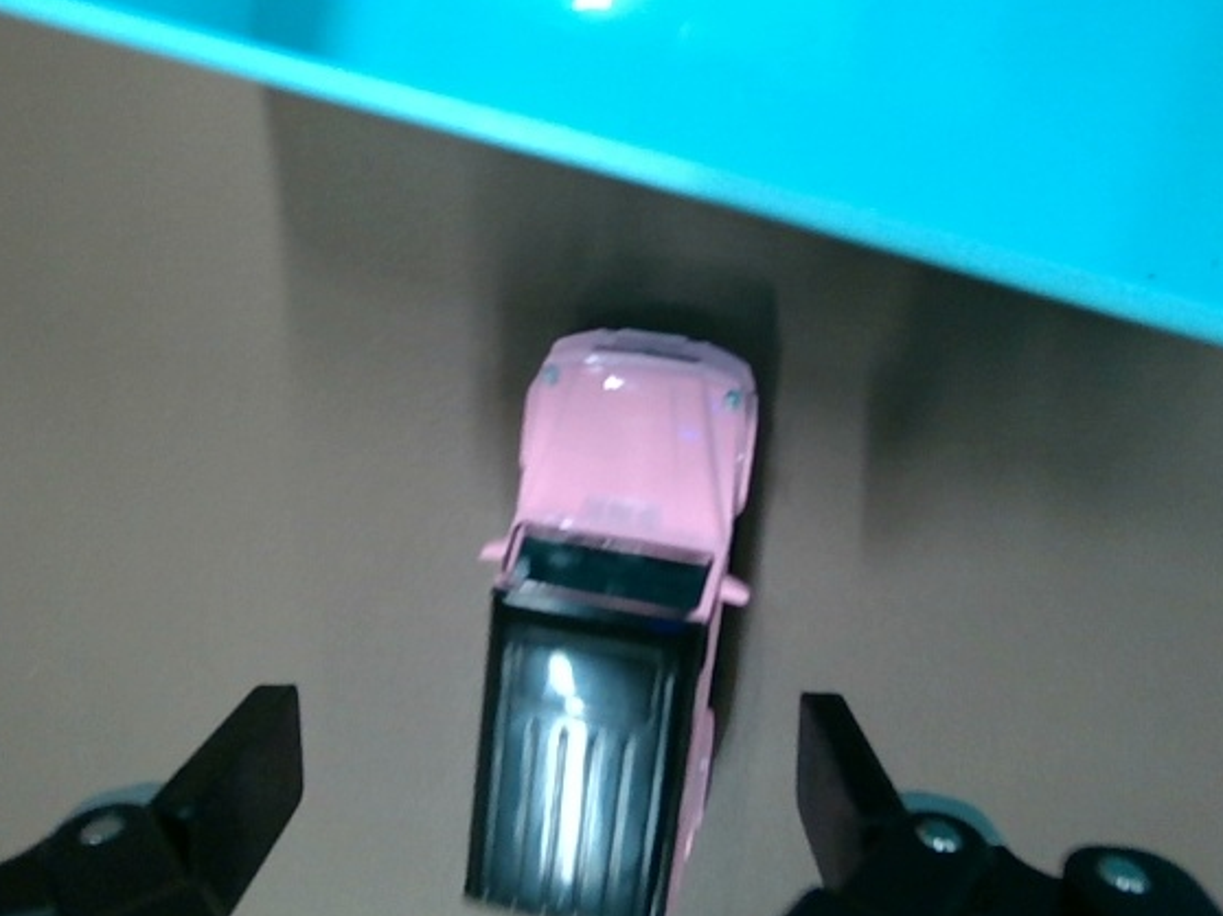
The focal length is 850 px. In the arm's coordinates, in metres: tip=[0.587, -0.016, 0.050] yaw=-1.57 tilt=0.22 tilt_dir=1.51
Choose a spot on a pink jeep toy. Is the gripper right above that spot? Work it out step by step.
Pink jeep toy: pixel (614, 584)
Where the gripper would land: (564, 695)
Error right in the picture ≈ 0.010 m
Error up in the picture ≈ 0.021 m
Picture right, in the arm's axes = (cos(yaw), sin(yaw)) = (cos(-1.57), sin(-1.57)) = (0.001, -1.000)
Picture up, in the arm's axes = (-sin(yaw), cos(yaw)) = (1.000, 0.001)
Move = error right · picture right + error up · picture up = 0.010 · (0.001, -1.000) + 0.021 · (1.000, 0.001) = (0.021, -0.010) m
Target = tip + move = (0.587, -0.016) + (0.021, -0.010) = (0.608, -0.026) m
Distance to move = √(0.021² + (-0.010)²) = 0.023 m
Lined up (within 0.02 m)? 0.023 ≥ 0.02, so no
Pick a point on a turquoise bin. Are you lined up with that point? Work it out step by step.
Turquoise bin: pixel (1029, 79)
Where the gripper would land: (564, 695)
Error right in the picture ≈ 0.095 m
Error up in the picture ≈ 0.126 m
Picture right, in the arm's axes = (cos(yaw), sin(yaw)) = (cos(-1.57), sin(-1.57)) = (0.001, -1.000)
Picture up, in the arm's axes = (-sin(yaw), cos(yaw)) = (1.000, 0.001)
Move = error right · picture right + error up · picture up = 0.095 · (0.001, -1.000) + 0.126 · (1.000, 0.001) = (0.126, -0.095) m
Target = tip + move = (0.587, -0.016) + (0.126, -0.095) = (0.713, -0.111) m
Distance to move = √(0.126² + (-0.095)²) = 0.158 m
Lined up (within 0.02 m)? 0.158 ≥ 0.02, so no
